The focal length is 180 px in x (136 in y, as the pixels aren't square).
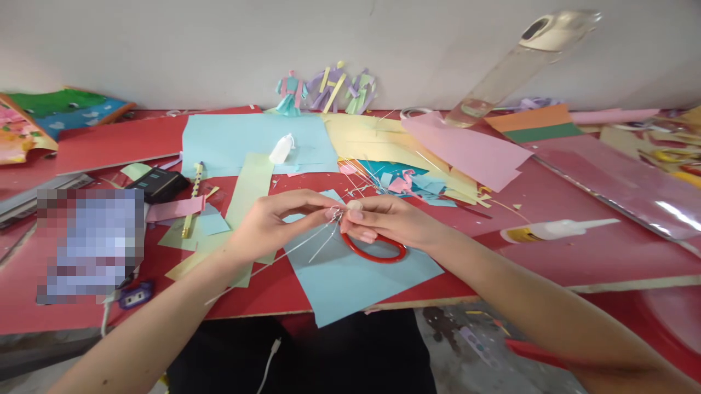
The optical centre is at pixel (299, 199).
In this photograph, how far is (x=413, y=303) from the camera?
213 mm

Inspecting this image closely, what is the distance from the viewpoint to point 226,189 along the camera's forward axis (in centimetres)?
30.6

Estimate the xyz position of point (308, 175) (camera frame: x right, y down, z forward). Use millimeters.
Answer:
(17, -59, 331)

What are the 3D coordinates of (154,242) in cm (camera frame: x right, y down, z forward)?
(-20.9, 8.2, 25.4)

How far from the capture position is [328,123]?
423 millimetres

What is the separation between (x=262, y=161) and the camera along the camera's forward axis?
0.342 meters

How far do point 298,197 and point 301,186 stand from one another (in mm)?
148

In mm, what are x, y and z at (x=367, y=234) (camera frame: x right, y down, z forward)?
(72, 50, 185)

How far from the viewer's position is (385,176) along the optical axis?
1.071 ft

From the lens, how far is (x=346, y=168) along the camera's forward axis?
1.115ft

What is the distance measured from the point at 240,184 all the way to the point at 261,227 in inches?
6.93

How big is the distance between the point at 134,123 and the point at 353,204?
508 mm

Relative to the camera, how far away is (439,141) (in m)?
0.407

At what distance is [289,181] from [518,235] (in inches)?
13.91

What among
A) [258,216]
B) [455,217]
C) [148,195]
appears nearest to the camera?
[258,216]

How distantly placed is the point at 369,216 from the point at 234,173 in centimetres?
25.5

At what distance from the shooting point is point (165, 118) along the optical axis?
0.385m

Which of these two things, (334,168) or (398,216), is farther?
(334,168)

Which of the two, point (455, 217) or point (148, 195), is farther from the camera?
point (455, 217)

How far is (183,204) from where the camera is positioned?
0.278 meters

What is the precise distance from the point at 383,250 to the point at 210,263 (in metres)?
0.217

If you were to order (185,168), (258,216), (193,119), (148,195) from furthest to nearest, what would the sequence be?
1. (193,119)
2. (185,168)
3. (148,195)
4. (258,216)

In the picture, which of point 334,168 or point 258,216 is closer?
point 258,216
